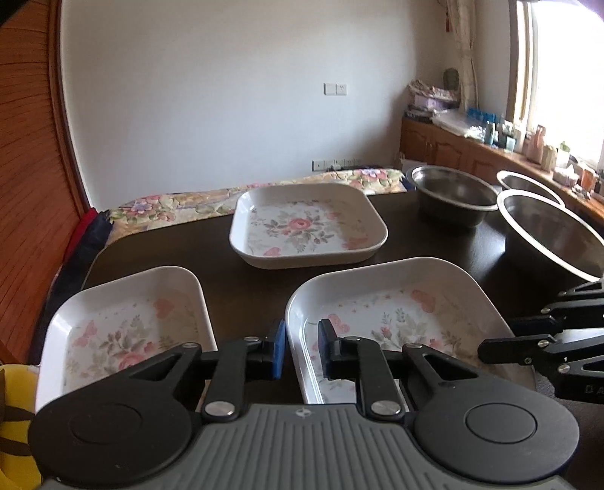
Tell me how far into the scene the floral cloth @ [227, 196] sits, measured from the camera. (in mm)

approximately 1165 millimetres

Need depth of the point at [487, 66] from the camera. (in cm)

approximately 122.7 centimetres

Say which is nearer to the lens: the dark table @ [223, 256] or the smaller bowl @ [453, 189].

the dark table

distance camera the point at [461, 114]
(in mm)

approximately 1500 millimetres

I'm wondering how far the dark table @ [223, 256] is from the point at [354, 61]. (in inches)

approximately 75.3 inches

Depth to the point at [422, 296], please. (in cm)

approximately 19.5 centimetres

